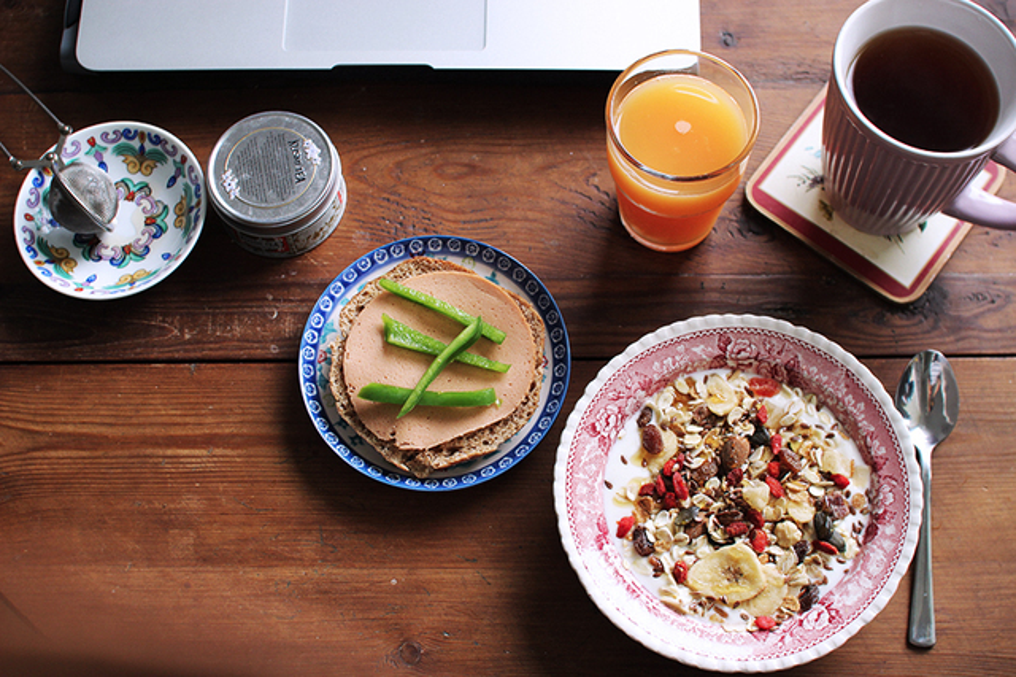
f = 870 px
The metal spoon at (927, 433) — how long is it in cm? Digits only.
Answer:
15.8
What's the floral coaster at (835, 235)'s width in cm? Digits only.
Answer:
10.6
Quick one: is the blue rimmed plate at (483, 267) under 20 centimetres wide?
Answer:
Yes
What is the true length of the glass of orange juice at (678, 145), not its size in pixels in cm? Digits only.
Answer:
10.4
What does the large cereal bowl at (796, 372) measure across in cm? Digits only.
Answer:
18.4
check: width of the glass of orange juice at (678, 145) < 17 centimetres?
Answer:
Yes
